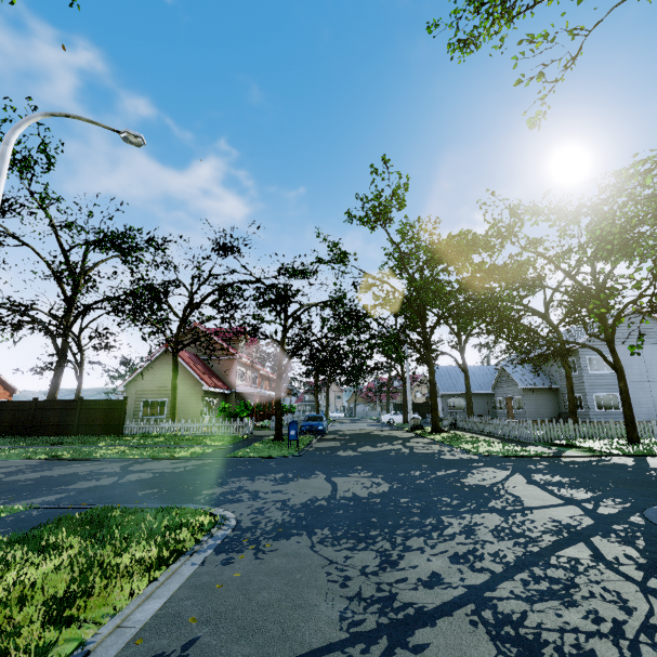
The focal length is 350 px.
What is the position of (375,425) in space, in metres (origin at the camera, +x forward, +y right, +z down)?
(37.67, 5.06, 10.65)

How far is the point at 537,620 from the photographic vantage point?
3.02m

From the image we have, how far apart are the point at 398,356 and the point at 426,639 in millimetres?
20087

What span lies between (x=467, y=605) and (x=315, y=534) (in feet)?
8.14

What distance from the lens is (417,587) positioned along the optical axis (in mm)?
3609

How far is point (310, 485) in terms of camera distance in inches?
335

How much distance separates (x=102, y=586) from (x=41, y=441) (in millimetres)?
21645

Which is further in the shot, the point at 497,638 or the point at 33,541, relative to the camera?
the point at 33,541

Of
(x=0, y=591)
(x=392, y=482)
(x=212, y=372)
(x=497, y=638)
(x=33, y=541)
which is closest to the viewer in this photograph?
(x=497, y=638)

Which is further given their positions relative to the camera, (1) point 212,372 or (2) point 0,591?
(1) point 212,372

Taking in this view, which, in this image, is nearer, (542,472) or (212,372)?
(542,472)

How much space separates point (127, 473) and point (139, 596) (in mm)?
8273

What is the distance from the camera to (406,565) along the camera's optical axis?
4.11 m

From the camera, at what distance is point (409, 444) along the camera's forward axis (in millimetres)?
17968

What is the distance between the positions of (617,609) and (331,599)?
2.63 metres

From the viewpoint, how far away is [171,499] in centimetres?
732

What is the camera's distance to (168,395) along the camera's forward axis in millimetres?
26385

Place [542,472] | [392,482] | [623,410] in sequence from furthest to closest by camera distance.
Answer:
1. [623,410]
2. [542,472]
3. [392,482]

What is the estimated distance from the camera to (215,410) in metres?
28.8

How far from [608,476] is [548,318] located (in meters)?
15.2

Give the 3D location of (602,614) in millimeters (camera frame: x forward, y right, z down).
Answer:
(3104, 2457, 2569)

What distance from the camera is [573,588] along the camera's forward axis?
355cm

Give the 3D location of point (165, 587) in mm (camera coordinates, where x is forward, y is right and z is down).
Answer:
(3680, -1729, 2743)
